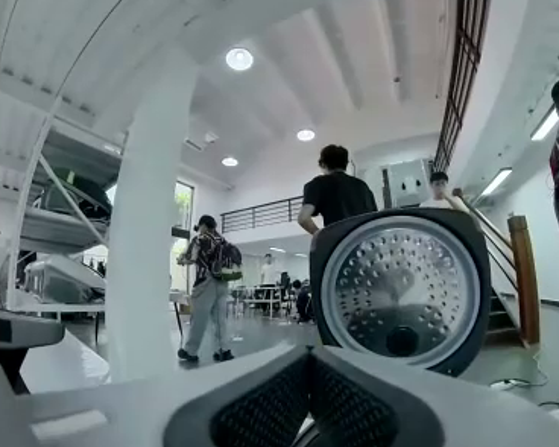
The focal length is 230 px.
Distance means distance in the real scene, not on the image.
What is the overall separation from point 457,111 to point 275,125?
180.11 inches

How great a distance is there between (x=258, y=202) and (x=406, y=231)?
22.768 ft

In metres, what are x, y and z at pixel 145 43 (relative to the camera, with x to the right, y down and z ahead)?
(-1.079, -1.380, 1.418)

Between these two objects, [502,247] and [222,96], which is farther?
[222,96]

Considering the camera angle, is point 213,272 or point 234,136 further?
point 234,136

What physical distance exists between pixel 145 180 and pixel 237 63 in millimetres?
3919

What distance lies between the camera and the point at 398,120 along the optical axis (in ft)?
17.76

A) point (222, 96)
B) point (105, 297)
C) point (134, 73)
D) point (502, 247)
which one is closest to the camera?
point (105, 297)

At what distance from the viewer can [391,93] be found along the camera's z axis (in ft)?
16.85

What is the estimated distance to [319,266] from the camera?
33.8cm

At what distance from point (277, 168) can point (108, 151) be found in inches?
238.91

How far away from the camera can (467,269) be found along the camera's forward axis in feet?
0.82

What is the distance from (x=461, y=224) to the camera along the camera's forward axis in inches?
9.95

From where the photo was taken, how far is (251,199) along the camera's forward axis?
23.869 feet

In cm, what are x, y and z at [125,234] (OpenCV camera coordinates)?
(-71.8, 4.9, 98.6)

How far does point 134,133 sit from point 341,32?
4.67 meters

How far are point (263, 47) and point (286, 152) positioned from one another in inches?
127.40

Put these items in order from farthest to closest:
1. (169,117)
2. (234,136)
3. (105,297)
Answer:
(234,136) → (169,117) → (105,297)

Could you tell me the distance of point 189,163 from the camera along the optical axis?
6.72m

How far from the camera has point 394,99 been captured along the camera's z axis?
5.31 meters

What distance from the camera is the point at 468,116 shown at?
2191mm

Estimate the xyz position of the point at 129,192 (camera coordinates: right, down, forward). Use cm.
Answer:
(-72.5, -15.1, 103.1)

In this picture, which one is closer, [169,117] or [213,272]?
[169,117]
